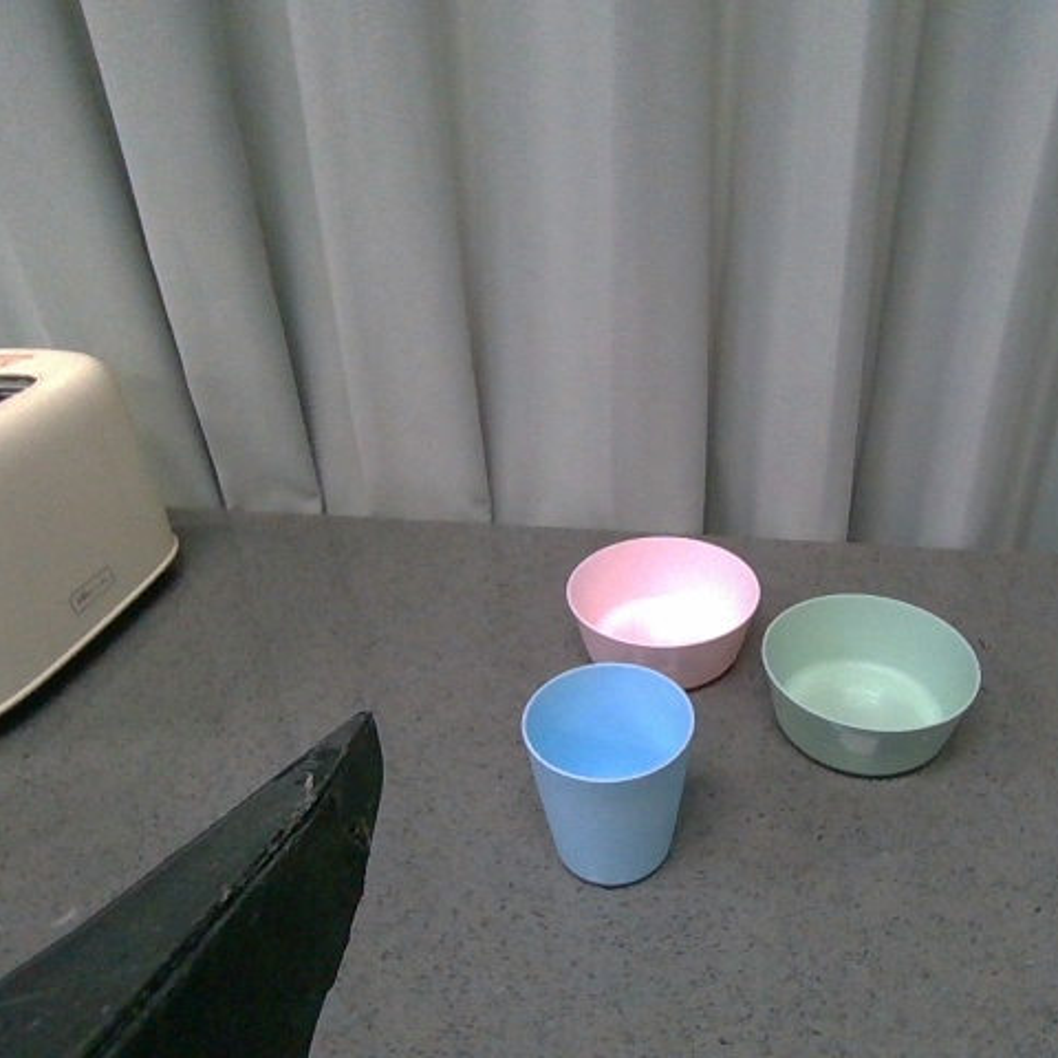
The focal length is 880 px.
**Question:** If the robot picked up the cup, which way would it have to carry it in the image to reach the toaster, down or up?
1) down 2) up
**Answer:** 2) up

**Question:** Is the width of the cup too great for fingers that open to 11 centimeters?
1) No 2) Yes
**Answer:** 1) No

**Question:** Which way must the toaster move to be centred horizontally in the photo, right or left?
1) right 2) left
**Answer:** 1) right

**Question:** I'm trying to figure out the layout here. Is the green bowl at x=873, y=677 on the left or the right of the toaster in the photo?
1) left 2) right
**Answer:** 2) right

